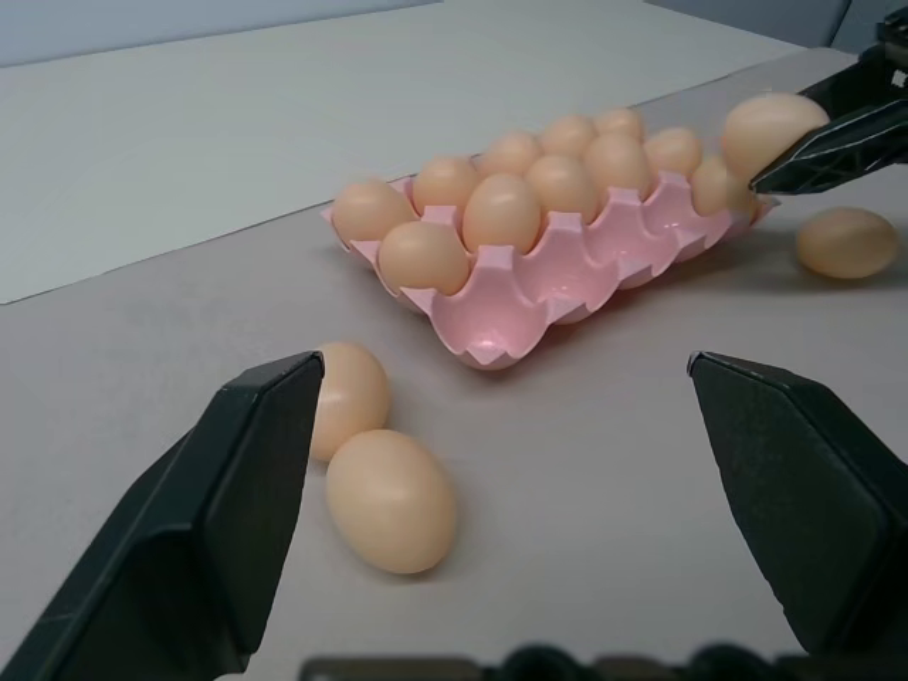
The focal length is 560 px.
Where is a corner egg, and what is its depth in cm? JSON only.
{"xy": [502, 216], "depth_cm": 26.8}
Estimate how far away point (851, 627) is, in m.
0.07
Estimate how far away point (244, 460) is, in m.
0.07
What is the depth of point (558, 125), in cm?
34.0
